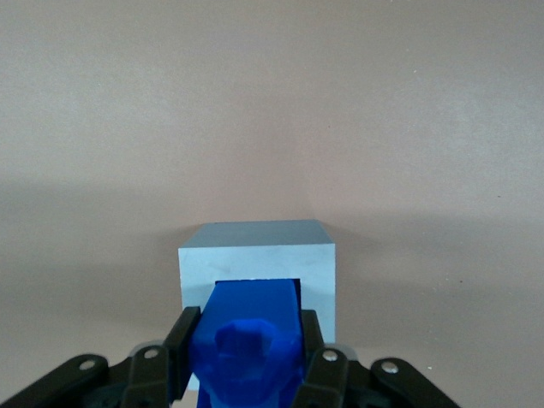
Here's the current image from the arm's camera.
The spot at x=140, y=57 — depth?
(A) 250 millimeters
(B) 177 millimeters
-> (A) 250 millimeters
Please report the distance between the lens and the spot at x=142, y=73.
(A) 119 millimeters
(B) 251 millimeters
-> (B) 251 millimeters
For this image, determine the depth of the spot at x=281, y=91.
(A) 147 millimeters
(B) 255 millimeters
(C) 85 millimeters
(D) 49 millimeters
-> (B) 255 millimeters
Estimate the camera's range to the spot at x=171, y=186.
(A) 141 millimeters
(B) 489 millimeters
(C) 263 millimeters
(D) 912 millimeters
-> (C) 263 millimeters
Depth to the spot at x=291, y=157, please.
(A) 80 millimeters
(B) 261 millimeters
(C) 44 millimeters
(D) 144 millimeters
-> (B) 261 millimeters
delta depth the spot at x=145, y=125 vs the spot at x=427, y=380?
(A) 74 millimeters
(B) 160 millimeters
-> (B) 160 millimeters
